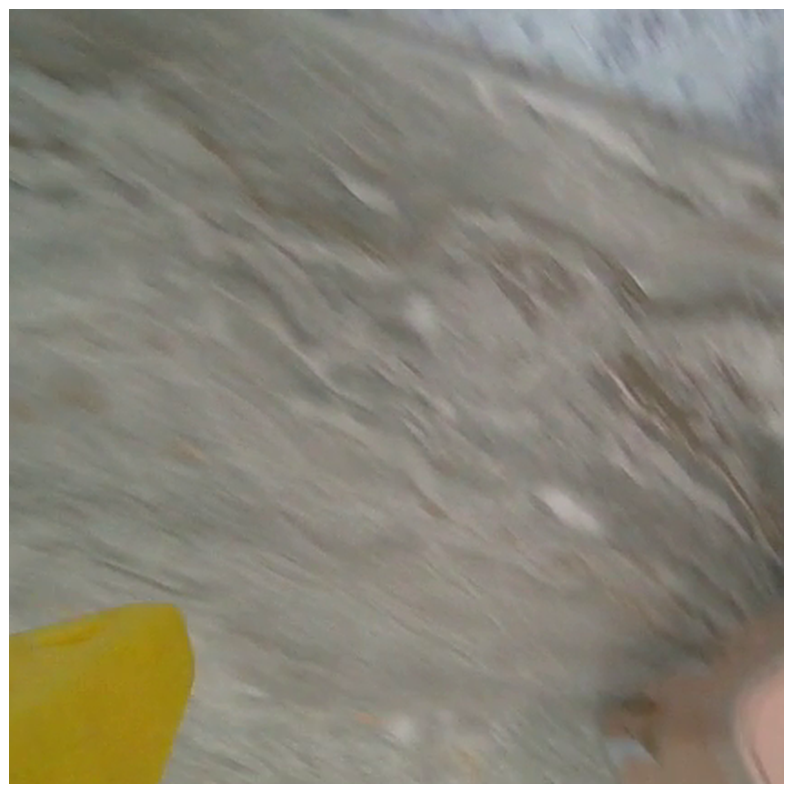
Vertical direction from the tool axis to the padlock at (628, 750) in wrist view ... Down.
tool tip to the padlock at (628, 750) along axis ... 11.5 cm.
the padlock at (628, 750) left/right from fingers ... 4.5 cm to the right.
